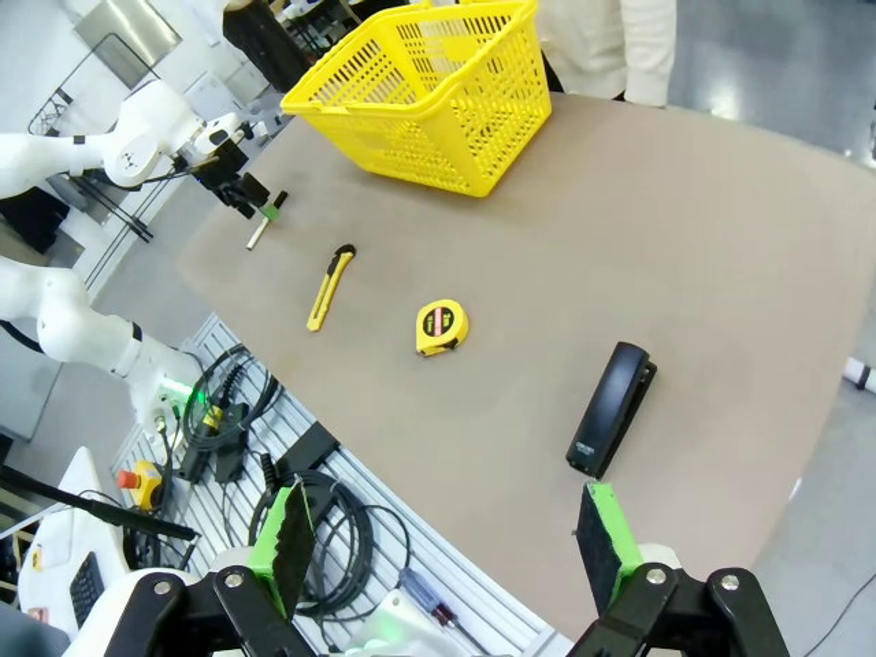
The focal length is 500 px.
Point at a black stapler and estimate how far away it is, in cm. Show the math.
Pixel: (627, 375)
Opposite edges: (580, 469), (640, 349)
Size in pixels = sqrt((640 - 580)^2 + (469 - 349)^2) = 134 px
Physical size: about 11.2 cm
Distance from the camera = focal length * physical size / size in pixels = 500 * 11.2 / 134 = 41.8 cm
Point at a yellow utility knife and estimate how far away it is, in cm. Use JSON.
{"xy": [345, 253], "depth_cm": 70.7}
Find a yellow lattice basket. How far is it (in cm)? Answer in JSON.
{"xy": [472, 95], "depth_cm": 51.9}
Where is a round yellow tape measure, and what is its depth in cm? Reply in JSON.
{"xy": [442, 320], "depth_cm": 54.9}
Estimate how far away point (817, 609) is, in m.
0.81
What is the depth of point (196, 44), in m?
3.39
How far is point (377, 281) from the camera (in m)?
0.66
